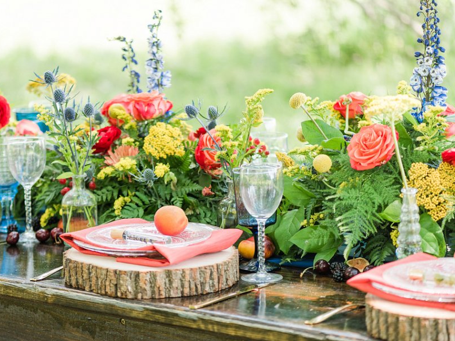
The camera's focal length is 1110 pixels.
Could you tell me how long the clear wine glass located at (261, 208) is in the real world? (in meters) Leave out the unit.

0.21

Length of the glass plate located at (150, 228)? (in meters) Leave out the unit.

0.24

Can you measure the wood slice charger located at (151, 276) to the clear glass bottle vase located at (409, 225)? (in meters) Leave out the unit.

0.44

camera to the clear wine glass located at (261, 208) distance pls
(in meters) Leave out the unit.

1.97

How far does the glass plate located at (150, 228) sit from the clear wine glass located at (261, 208)? (in meters) Leave out the unit.

0.24

How long is the clear glass bottle vase located at (409, 225) in actual size? (in meters) Leave out the unit.

0.12

Please estimate the real-world length of the wood slice charger located at (151, 276), taking its longest visible dimension. (in meters) Leave out the unit.

0.30

